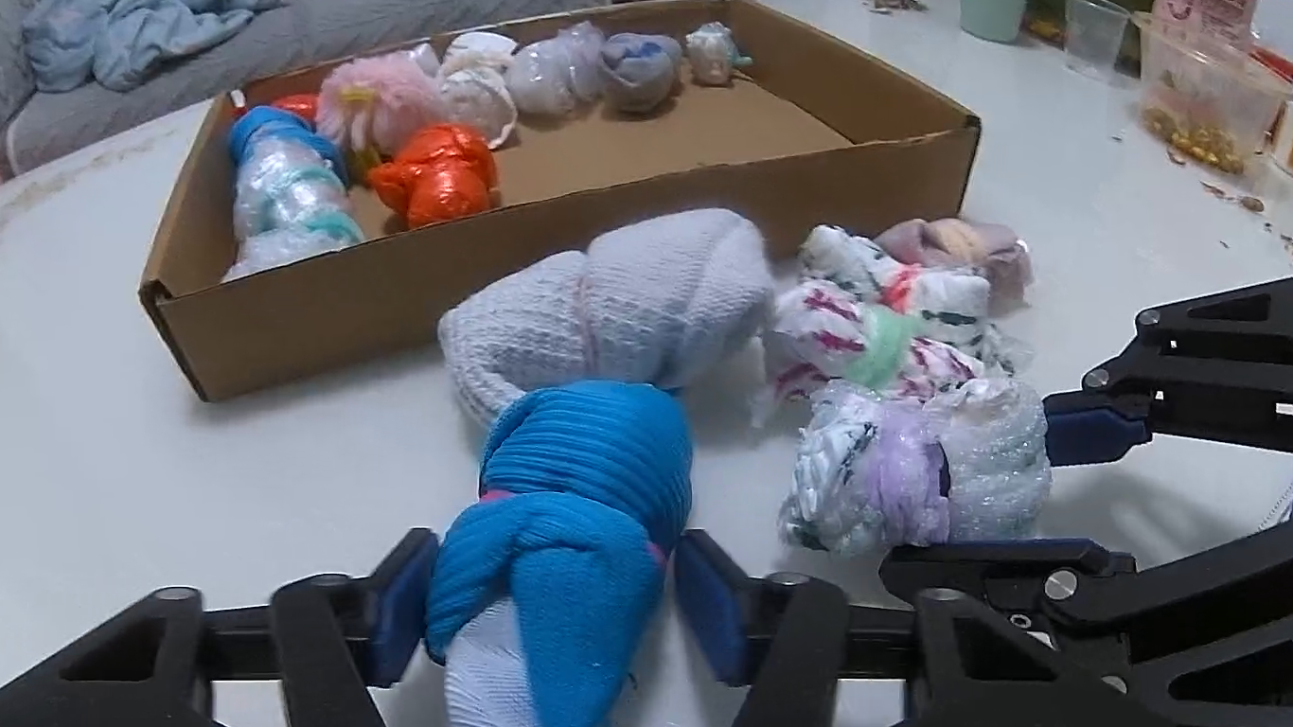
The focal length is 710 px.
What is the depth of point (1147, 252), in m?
0.247
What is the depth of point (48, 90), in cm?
100.1
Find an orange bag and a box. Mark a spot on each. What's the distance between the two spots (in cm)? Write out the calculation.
Orange bag: at (441, 178), depth ~ 26.0 cm
Box: at (336, 314), depth ~ 22.0 cm
Offset across the image ~ 6.2 cm
Depth offset = 26.0 - 22.0 = 4.0 cm
Straight-line distance = sqrt(offset across the image**2 + depth offset**2) = sqrt(6.2**2 + 4.0**2) = 7.4 cm
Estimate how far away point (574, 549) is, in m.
0.121
